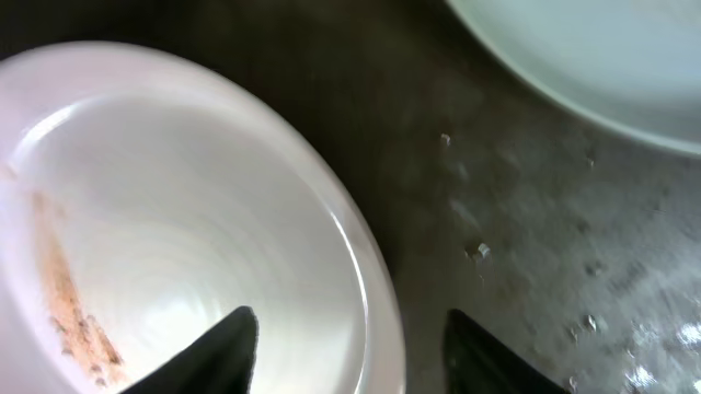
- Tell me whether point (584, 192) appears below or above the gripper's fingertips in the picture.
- Above
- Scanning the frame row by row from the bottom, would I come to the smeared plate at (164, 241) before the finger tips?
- No
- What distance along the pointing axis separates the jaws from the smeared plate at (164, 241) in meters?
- Roughly 0.043 meters
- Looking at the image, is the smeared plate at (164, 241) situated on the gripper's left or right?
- Left
